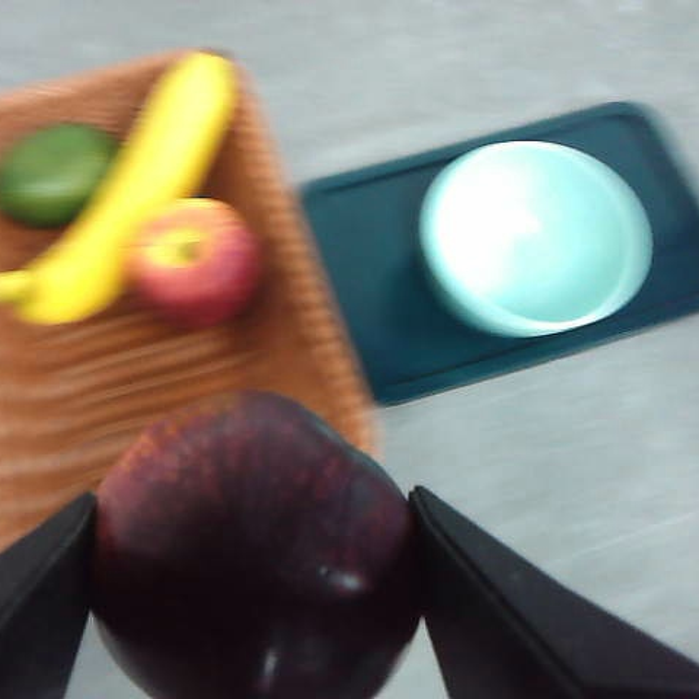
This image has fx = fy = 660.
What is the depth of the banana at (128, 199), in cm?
39.7
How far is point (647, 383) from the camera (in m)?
0.412
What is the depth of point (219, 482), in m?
0.097
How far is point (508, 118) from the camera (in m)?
0.481
